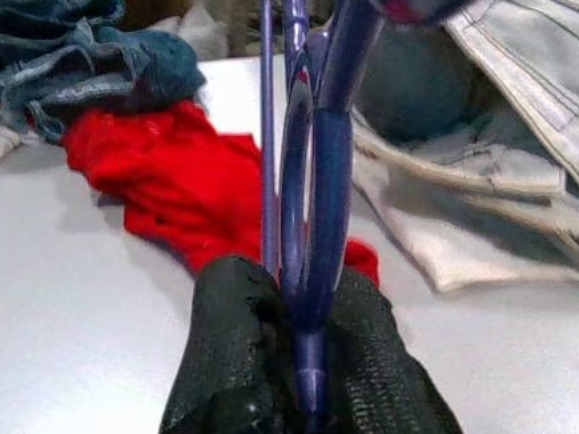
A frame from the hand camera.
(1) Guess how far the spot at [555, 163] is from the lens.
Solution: The camera is 32.7 centimetres from the spot at [555, 163].
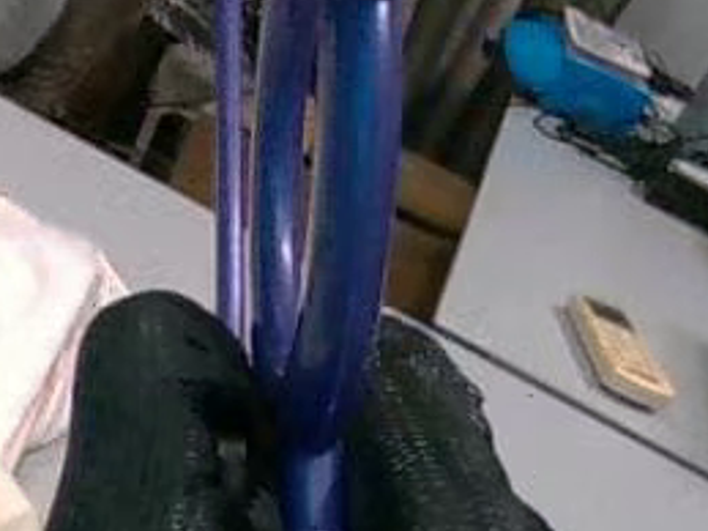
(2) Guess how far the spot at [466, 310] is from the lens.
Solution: The camera is 76.3 centimetres from the spot at [466, 310].
